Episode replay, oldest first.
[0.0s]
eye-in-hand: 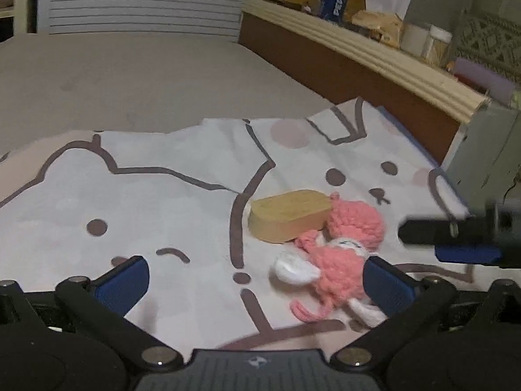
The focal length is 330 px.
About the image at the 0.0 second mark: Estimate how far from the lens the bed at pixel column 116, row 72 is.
Maybe 0.579 metres.
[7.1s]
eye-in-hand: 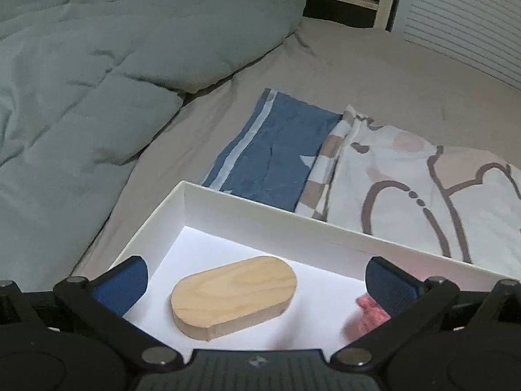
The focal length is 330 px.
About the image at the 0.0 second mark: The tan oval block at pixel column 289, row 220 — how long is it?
It comes to about 0.085 metres.
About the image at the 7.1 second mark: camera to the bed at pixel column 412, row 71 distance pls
Somewhere near 0.696 metres.
